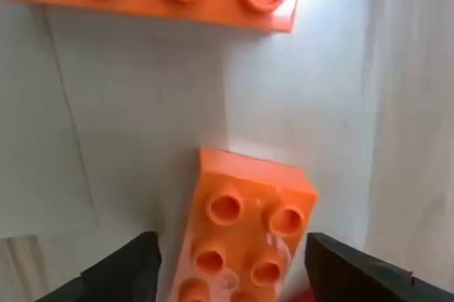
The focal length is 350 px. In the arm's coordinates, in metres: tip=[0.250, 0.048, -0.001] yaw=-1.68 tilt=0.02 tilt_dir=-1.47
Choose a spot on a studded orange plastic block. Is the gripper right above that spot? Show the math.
Studded orange plastic block: at (260, 11)
Spot straight below the gripper: (239, 249)
Error right in the image ≈ 0.001 m
Error up in the image ≈ 0.064 m
Image right, in the arm's axes = (cos(yaw), sin(yaw)) = (cos(-1.68), sin(-1.68)) = (-0.109, -0.994)
Image up, in the arm's axes = (-sin(yaw), cos(yaw)) = (0.994, -0.109)
Move = error right * image right + error up * image up = 0.001 * (-0.109, -0.994) + 0.064 * (0.994, -0.109) = (0.064, -0.008) m
Goal = tip + move = (0.250, 0.048) + (0.064, -0.008) = (0.314, 0.040) m
Length of the move = sqrt(0.064^2 + (-0.008)^2) = 0.064 m
Lined up (within 0.02 m)? 0.064 >= 0.02, so no
